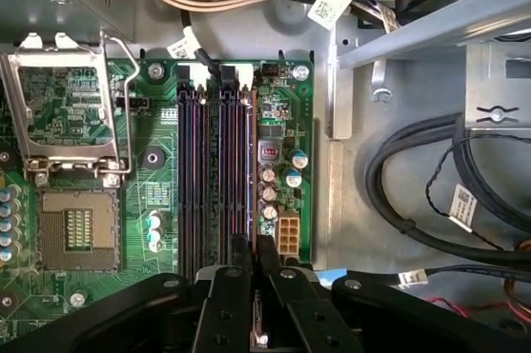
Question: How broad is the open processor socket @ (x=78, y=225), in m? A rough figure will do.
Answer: about 0.04 metres

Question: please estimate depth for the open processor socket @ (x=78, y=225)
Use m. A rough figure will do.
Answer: about 0.19 metres

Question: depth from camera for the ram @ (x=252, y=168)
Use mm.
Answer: about 182 millimetres

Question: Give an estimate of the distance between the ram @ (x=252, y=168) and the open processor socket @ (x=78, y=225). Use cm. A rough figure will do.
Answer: about 9 centimetres

